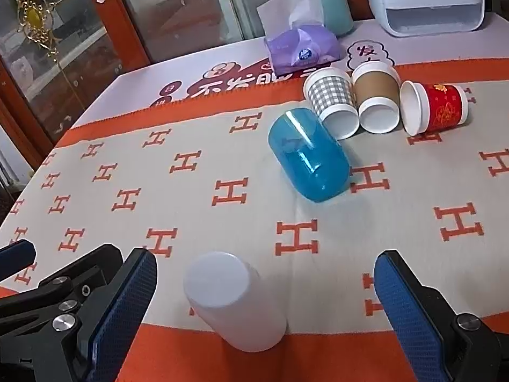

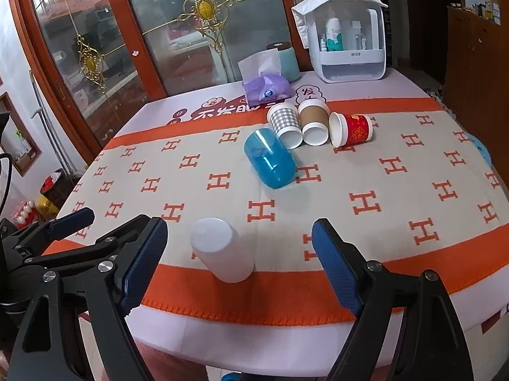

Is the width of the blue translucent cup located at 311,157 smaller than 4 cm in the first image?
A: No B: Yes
A
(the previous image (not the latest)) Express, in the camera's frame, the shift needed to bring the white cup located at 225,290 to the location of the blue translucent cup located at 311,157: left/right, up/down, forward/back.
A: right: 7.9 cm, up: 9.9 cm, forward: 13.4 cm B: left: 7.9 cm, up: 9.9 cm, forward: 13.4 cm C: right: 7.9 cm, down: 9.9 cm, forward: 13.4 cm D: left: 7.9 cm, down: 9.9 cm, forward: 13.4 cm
A
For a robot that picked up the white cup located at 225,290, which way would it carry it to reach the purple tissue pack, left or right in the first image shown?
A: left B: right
B
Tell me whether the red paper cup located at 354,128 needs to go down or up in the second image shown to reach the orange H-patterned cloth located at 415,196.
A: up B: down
B
